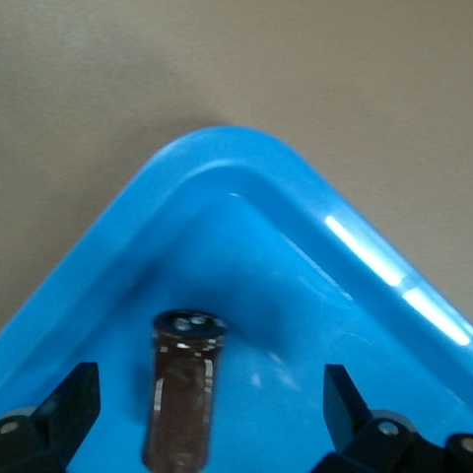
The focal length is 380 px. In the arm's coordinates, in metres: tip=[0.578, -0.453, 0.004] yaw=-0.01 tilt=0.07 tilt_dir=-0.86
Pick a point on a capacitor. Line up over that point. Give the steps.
Capacitor: pixel (181, 389)
Spot straight below the gripper: (211, 385)
Offset right in the picture ≈ -0.010 m
Offset up in the picture ≈ 0.009 m
Picture right, in the arm's axes = (cos(yaw), sin(yaw)) = (cos(-0.01), sin(-0.01)) = (1.000, -0.010)
Picture up, in the arm's axes = (-sin(yaw), cos(yaw)) = (0.010, 1.000)
Move = offset right × picture right + offset up × picture up = -0.010 × (1.000, -0.010) + 0.009 × (0.010, 1.000) = (-0.010, 0.009) m
Target = tip + move = (0.578, -0.453) + (-0.010, 0.009) = (0.568, -0.444) m
Length of the move = √((-0.010)² + 0.009²) = 0.013 m
Already lined up (within 0.02 m)? 0.013 < 0.02, so yes
